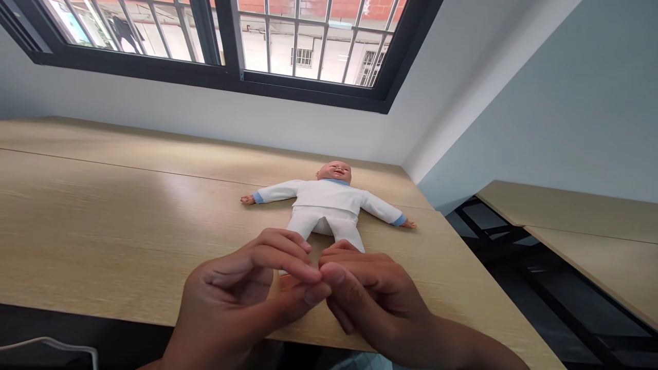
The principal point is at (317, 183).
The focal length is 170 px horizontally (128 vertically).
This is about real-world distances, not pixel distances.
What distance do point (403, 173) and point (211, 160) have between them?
82.8cm

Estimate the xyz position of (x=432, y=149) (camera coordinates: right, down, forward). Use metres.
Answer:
(0.458, -0.182, 0.671)

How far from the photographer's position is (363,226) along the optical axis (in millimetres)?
449

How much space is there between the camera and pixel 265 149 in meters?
0.809

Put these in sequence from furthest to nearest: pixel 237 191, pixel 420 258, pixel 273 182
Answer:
pixel 273 182 → pixel 237 191 → pixel 420 258

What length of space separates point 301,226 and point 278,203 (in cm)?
15.5

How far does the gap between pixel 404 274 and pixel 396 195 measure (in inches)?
21.66

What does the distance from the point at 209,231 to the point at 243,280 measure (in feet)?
1.072

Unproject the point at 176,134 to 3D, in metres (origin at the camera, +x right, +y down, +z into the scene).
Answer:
(-0.693, -0.319, 0.827)

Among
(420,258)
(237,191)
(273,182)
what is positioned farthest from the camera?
(273,182)

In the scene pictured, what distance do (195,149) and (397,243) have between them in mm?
873

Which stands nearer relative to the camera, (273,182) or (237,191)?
(237,191)

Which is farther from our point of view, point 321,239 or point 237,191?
point 237,191

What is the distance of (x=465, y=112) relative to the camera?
539 mm

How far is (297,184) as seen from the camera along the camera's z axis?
1.611ft

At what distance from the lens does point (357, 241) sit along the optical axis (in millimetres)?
345

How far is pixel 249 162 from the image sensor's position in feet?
2.215

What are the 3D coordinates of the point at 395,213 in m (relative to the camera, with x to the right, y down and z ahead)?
(0.210, 0.110, 0.455)

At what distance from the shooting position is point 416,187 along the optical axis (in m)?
0.691

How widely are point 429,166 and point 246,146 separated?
0.804m

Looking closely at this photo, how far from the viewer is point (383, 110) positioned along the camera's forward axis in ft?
2.227

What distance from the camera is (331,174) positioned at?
497 mm
